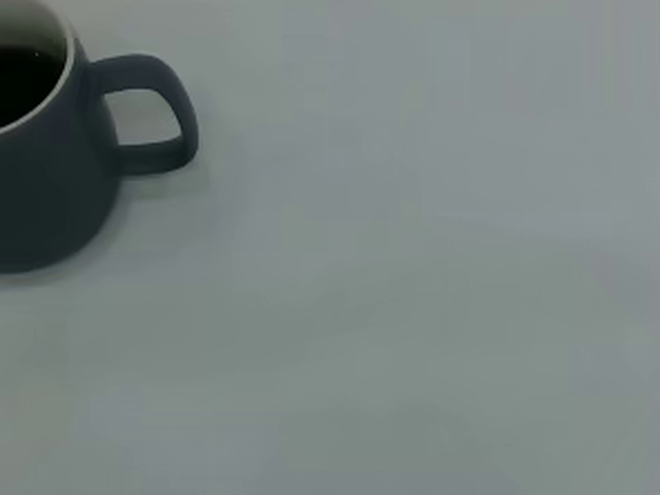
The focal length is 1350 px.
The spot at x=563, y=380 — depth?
532 millimetres
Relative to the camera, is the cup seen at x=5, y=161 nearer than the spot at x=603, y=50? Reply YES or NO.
YES
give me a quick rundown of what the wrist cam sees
A dark grey mug with a lighter interior sits at the upper left, partly cut off by the edge of the frame, with its handle pointing right. It has dark liquid in it. The rest of the view is a plain pale grey surface with nothing else on it.
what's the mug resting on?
The mug is resting on a plain, pale grey surface.
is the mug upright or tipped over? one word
Upright
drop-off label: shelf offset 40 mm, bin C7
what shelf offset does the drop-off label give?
The label gives a shelf offset of 40 mm.
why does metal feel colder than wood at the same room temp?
Metal conducts heat away from your skin faster than wood does, so it feels colder.
